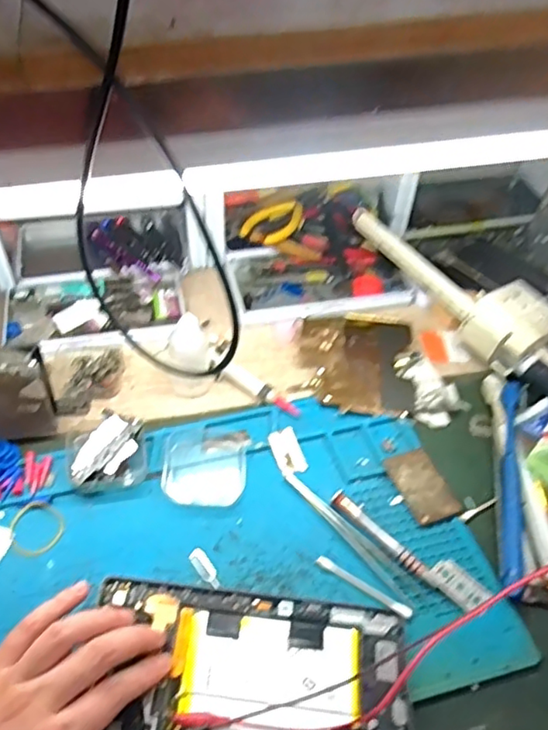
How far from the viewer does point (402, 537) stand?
1.473 feet

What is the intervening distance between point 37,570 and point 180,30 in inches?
13.86

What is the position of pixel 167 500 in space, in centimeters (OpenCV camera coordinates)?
(-8.4, 10.7, 45.6)

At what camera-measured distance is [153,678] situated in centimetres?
34.6

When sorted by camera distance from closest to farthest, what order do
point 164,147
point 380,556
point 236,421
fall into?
1. point 164,147
2. point 380,556
3. point 236,421

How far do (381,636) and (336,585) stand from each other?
4.5 cm

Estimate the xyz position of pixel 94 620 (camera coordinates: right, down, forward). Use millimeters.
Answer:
(-109, 155, 342)

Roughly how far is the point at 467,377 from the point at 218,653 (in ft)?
1.079

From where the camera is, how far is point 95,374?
0.530m

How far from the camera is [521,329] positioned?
0.530 meters

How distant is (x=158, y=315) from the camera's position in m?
0.596

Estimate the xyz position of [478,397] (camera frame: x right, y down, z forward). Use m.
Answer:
(0.178, 0.031, 0.549)

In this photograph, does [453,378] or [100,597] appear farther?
[453,378]

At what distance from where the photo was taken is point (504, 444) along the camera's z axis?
49.8 cm

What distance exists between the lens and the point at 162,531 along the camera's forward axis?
1.441ft

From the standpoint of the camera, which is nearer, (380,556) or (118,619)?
(118,619)

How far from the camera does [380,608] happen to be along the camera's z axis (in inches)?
15.91

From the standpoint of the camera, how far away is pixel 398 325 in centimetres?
59.5

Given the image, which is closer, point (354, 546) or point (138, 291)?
point (354, 546)

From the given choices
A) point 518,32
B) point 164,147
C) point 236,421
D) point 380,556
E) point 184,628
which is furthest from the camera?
point 236,421

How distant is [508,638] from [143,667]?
9.51 inches

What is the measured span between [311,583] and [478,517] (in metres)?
0.144

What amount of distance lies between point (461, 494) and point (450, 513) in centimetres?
2.4
